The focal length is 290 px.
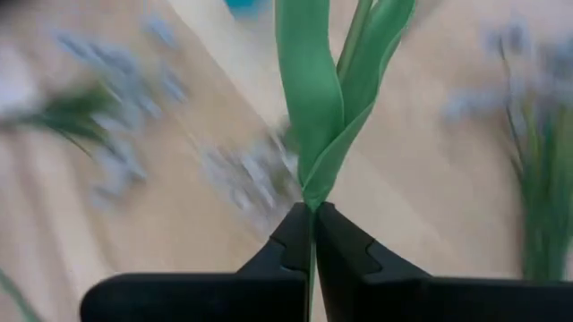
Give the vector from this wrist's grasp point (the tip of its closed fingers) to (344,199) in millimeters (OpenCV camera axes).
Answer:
(36, 12, 128)

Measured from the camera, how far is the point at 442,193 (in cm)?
22.1

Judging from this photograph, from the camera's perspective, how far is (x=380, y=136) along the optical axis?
0.247m

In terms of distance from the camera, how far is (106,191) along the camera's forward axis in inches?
11.47

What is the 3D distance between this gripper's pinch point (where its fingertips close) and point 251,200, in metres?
0.152

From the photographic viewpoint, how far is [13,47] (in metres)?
0.407

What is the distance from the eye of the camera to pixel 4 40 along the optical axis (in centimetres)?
41.8

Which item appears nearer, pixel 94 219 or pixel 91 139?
pixel 94 219

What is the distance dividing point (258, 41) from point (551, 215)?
0.290m

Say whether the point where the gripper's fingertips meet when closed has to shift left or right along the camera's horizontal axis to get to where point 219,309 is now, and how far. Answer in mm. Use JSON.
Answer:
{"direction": "left", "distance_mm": 19}

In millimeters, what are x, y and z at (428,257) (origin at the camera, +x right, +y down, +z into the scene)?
(103, 69, 210)

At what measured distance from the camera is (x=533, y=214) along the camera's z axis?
196 mm

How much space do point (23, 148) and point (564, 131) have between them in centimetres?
52.5

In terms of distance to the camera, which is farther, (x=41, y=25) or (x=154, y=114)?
(x=41, y=25)

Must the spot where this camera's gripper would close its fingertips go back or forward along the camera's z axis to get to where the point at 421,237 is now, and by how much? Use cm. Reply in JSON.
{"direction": "forward", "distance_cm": 10.6}

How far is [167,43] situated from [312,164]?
1.042 ft

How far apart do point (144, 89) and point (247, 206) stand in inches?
7.19

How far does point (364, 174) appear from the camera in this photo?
23.9 cm

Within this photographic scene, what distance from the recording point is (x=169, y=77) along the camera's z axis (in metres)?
0.321

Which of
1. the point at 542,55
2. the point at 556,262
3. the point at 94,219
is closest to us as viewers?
the point at 556,262

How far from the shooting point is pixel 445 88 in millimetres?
248

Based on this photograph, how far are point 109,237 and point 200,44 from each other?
0.740 ft

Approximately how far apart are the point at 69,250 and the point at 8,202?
0.111 m

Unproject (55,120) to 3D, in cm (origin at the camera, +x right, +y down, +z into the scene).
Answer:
(-26.9, -4.9, 32.9)

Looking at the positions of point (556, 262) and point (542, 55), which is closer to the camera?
point (556, 262)

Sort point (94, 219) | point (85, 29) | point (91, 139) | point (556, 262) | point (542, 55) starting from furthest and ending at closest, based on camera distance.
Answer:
point (85, 29), point (91, 139), point (94, 219), point (542, 55), point (556, 262)

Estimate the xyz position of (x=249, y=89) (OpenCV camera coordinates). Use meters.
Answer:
(-0.039, -0.073, 0.292)
